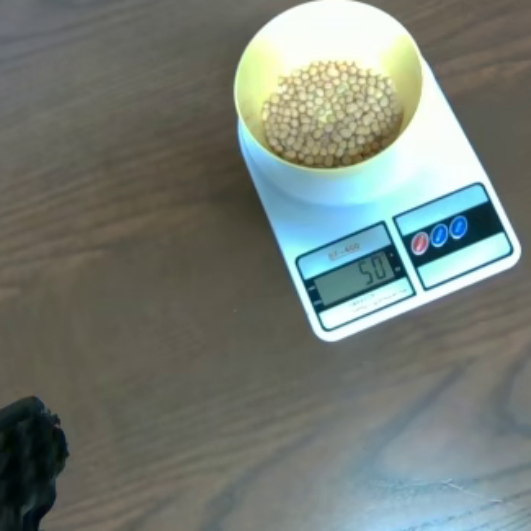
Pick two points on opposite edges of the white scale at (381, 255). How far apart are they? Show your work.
Real size ~ 15.2 cm
Opposite edges: (277, 239), (478, 157)
Apparent size = sqrt((478 - 277)**2 + (239 - 157)**2) = 217 px
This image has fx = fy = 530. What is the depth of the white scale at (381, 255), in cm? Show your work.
Depth = focal length * real size / apparent size = 530 * 15.2 / 217 = 37.1 cm
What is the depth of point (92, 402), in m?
0.373
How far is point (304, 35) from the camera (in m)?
0.357
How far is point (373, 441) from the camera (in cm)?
35.0
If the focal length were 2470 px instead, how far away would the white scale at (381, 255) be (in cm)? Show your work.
Depth = focal length * real size / apparent size = 2470 * 15.2 / 217 = 173.0 cm
